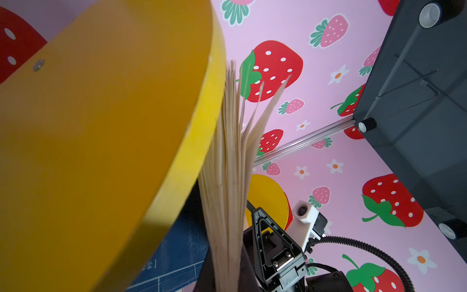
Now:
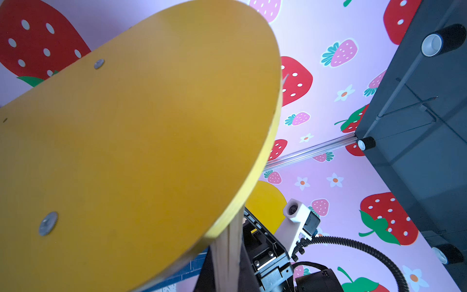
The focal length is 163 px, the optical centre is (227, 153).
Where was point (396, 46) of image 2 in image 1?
[390, 17]
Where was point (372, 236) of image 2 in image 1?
[376, 221]
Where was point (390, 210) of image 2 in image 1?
[393, 192]
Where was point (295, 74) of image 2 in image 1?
[283, 59]
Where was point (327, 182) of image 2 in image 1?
[327, 169]
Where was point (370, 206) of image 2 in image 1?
[372, 190]
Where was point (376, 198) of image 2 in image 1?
[378, 181]
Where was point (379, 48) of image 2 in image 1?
[373, 22]
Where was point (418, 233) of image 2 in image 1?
[423, 213]
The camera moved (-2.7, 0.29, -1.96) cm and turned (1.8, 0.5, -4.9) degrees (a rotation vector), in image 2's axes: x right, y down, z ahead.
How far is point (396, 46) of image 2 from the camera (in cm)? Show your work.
Match in image 1: (390, 17)
Lens distortion: small, but non-square pixels can throw off triangulation
Depth by eye: about 43.6 cm
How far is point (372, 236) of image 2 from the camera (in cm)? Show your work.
Match in image 1: (376, 221)
Lens distortion: small, but non-square pixels can throw off triangulation
Depth by eye: about 59.2 cm
